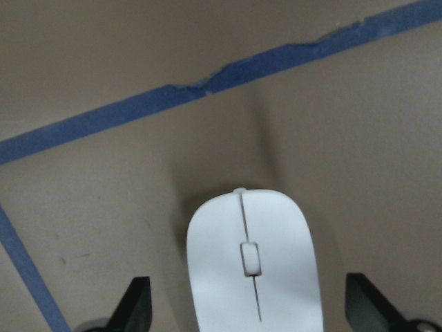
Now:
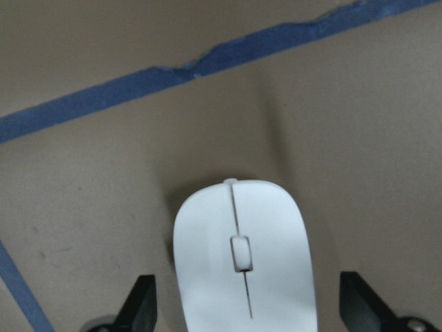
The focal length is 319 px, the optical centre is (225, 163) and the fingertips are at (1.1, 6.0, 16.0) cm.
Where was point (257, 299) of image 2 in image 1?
[266, 302]
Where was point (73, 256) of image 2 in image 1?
[92, 261]
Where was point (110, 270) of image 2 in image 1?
[126, 275]
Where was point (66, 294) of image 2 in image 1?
[84, 299]
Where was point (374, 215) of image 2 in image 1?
[377, 222]
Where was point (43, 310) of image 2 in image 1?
[62, 314]
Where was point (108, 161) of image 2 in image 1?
[125, 172]
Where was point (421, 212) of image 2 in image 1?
[422, 219]
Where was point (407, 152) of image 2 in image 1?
[406, 162]
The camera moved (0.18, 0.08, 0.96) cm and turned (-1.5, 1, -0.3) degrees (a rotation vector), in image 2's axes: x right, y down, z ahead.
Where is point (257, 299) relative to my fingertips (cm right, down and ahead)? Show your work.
In image 1: (266, 302)
Lens distortion: small
With the camera's turn undone = (266, 302) rotated by (1.5, -1, 0.3) degrees = (259, 292)
Disparity in y = 292 - 299 = -7 px, too small to triangulate
Depth by eye ≈ 13.6 cm
Right of the camera = (x - centre x) · depth / focal length = (257 - 225) · 13.6 / 319 = 1.4 cm
Down from the camera = (y - centre y) · depth / focal length = (299 - 163) · 13.6 / 319 = 5.8 cm
From the fingertips = (right, down, depth) - fingertips = (1.4, 5.8, 13.6) - (1.1, 6.0, 16.0) = (0.3, -0.2, -2.4) cm
Between the fingers? yes
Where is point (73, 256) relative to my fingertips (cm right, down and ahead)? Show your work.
In image 1: (92, 261)
Lens distortion: small
With the camera's turn undone = (92, 261) rotated by (1.5, -1, 0.3) degrees = (86, 252)
Disparity in x = 86 - 73 = 13 px
Pixels from centre = 86 - 225 = -139 px
Depth = (focal length · move right - pixels from centre · move ahead) / disparity = (319 · 0.18 - (-139) · 0.96) / 13 = (57.42 - (-133.44)) / 13 = 190.86 / 13 = 14.7 cm
Right of the camera = (x - centre x) · depth / focal length = (73 - 225) · 14.7 / 319 = -7.0 cm
Down from the camera = (y - centre y) · depth / focal length = (256 - 163) · 14.7 / 319 = 4.3 cm
From the fingertips = (right, down, depth) - fingertips = (-7.0, 4.3, 14.7) - (1.1, 6.0, 16.0) = (-8.1, -1.7, -1.3) cm
Between the fingers? no
